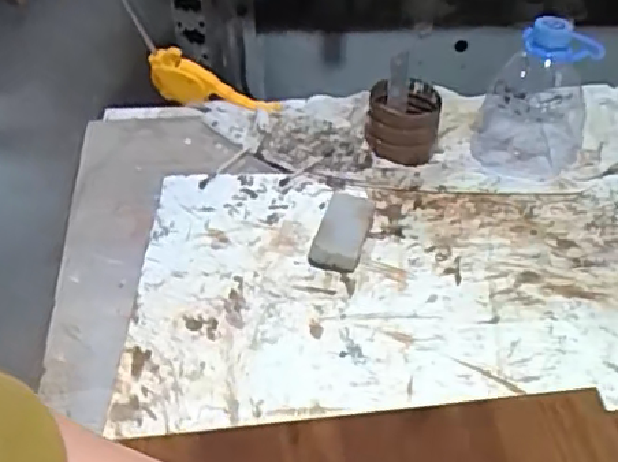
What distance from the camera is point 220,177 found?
67.5cm

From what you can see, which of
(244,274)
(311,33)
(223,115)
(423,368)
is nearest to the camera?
(423,368)

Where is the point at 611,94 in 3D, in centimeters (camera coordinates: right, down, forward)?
(31.2, -14.1, 75.5)

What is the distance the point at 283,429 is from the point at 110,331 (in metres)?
0.23

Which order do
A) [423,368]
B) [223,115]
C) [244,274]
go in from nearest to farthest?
[423,368], [244,274], [223,115]

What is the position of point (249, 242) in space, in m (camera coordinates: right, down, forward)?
(-0.046, 0.009, 0.615)

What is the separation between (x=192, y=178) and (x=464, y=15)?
1.24 meters

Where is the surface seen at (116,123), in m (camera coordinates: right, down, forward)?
(-0.184, -0.104, 0.767)

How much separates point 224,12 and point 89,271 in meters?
1.03

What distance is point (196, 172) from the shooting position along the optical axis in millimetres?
679

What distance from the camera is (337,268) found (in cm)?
58.1

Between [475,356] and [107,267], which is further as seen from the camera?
[107,267]

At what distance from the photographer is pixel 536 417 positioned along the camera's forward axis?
363mm

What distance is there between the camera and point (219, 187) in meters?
0.67

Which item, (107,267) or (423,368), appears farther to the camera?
(107,267)

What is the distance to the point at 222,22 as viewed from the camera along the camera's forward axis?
5.097ft

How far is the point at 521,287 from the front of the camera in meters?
0.57

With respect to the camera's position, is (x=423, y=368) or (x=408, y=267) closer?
(x=423, y=368)

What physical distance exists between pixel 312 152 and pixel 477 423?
0.39 metres

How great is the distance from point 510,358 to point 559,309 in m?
0.06

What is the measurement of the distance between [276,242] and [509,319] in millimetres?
192

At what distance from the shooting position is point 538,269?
58.0 cm

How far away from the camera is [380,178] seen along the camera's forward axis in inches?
26.34
